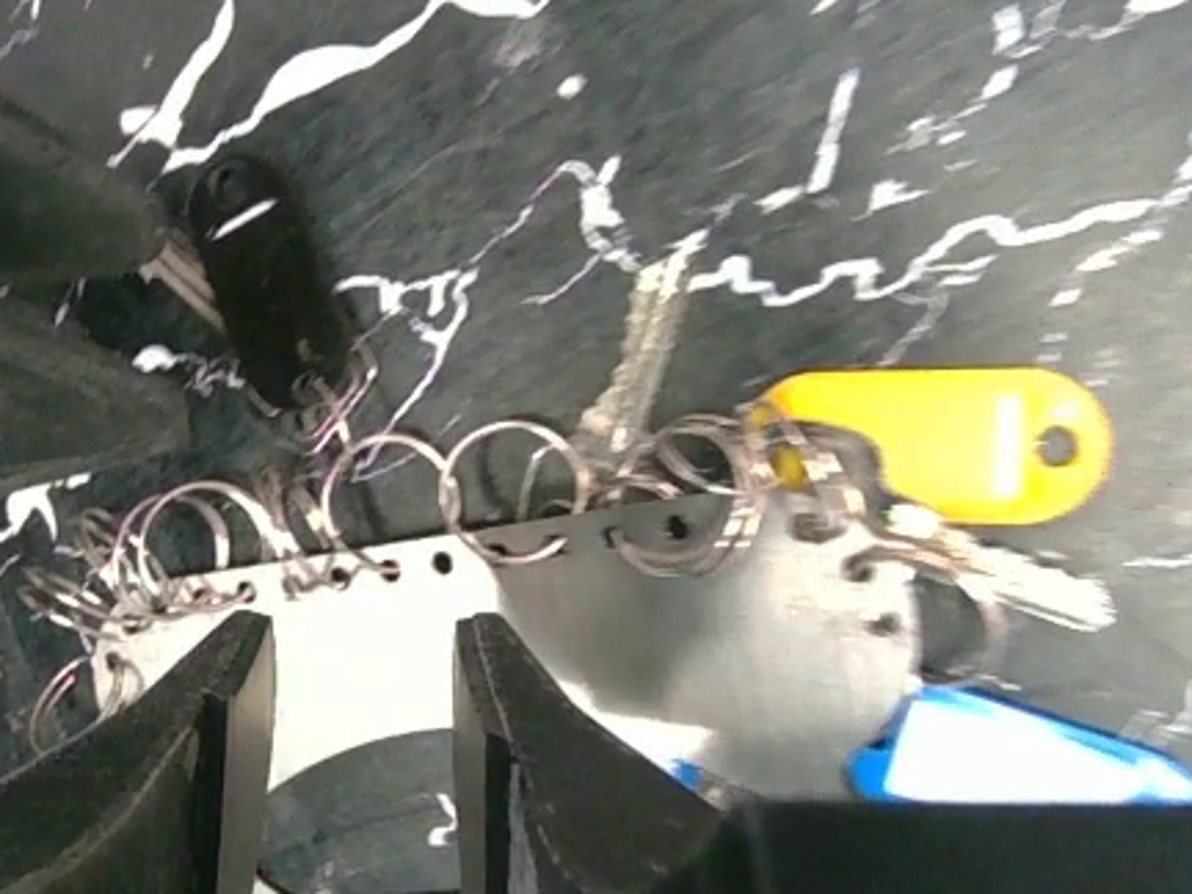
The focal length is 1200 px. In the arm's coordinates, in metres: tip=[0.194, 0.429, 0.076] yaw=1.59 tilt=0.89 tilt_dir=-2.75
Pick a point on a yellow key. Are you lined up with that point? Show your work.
Yellow key: at (989, 434)
Going straight down, the gripper lands at: (507, 580)
Gap right in the picture: about 0.072 m
Gap up in the picture: about 0.024 m
Picture right, in the arm's axes = (cos(yaw), sin(yaw)) = (cos(1.59), sin(1.59)) = (-0.019, 1.000)
Picture up, in the arm's axes = (-sin(yaw), cos(yaw)) = (-1.000, -0.019)
Move = gap right * picture right + gap up * picture up = 0.072 * (-0.019, 1.000) + 0.024 * (-1.000, -0.019) = (-0.025, 0.072) m
Target = tip + move = (0.194, 0.429) + (-0.025, 0.072) = (0.169, 0.501) m
Distance to move = sqrt((-0.025)^2 + 0.072^2) = 0.076 m
Lined up (within 0.02 m)? 0.076 >= 0.02, so no
